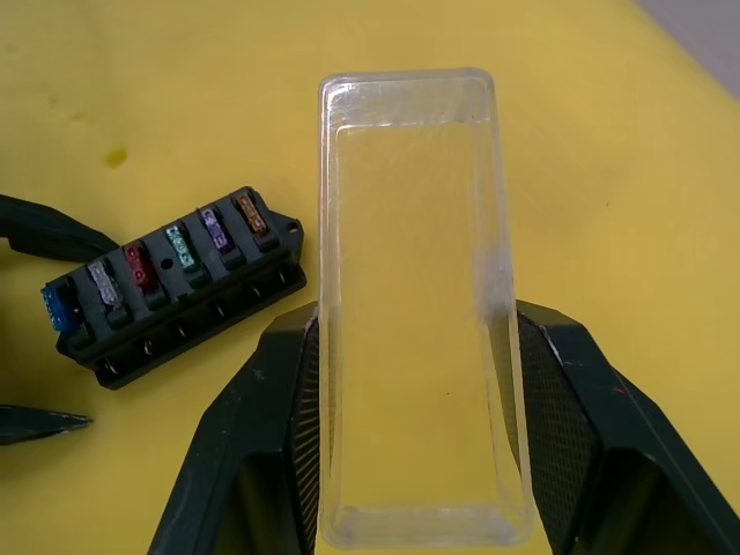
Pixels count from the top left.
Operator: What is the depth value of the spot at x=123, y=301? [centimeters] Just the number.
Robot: 16.8
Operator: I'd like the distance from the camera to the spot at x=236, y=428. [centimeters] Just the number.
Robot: 6.1
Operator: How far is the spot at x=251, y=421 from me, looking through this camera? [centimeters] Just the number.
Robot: 6.2
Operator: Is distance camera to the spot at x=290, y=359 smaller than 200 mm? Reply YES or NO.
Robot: YES
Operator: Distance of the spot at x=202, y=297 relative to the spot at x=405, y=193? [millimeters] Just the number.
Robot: 105
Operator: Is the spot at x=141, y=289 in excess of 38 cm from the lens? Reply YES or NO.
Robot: NO
